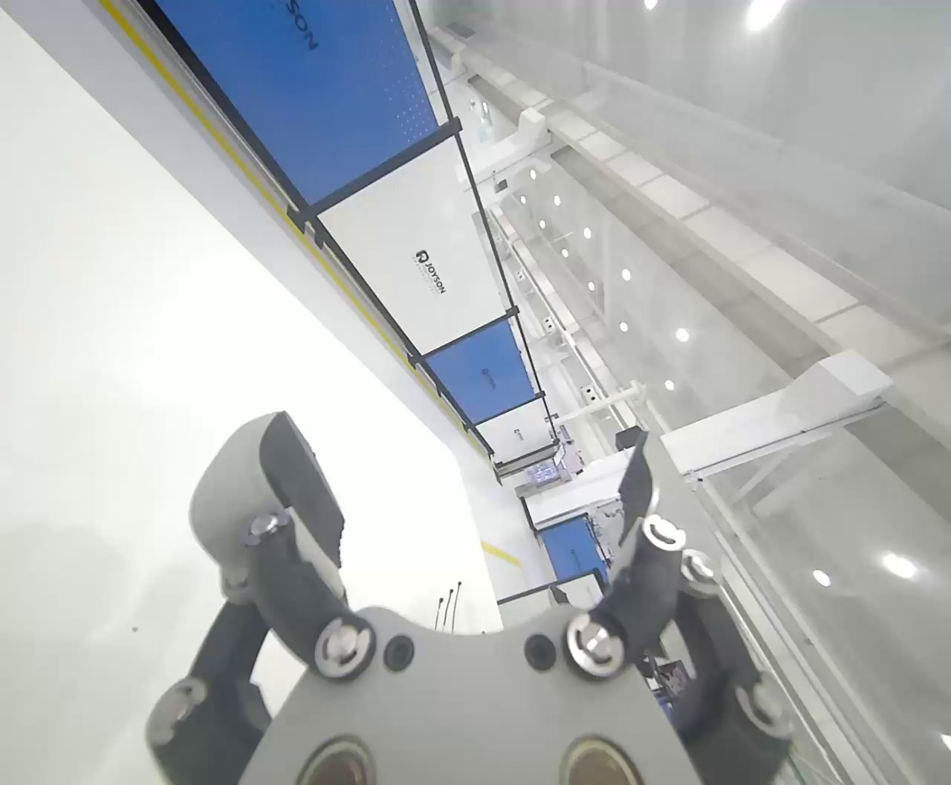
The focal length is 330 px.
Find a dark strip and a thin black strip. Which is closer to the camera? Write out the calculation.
Dark strip: at (454, 126), depth: about 149.0 cm
Thin black strip: at (536, 396), depth: about 285.7 cm
Comparison: 149.0 < 285.7
Closer: dark strip
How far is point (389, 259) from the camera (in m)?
1.801
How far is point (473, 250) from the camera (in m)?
1.828
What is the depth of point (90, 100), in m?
0.238
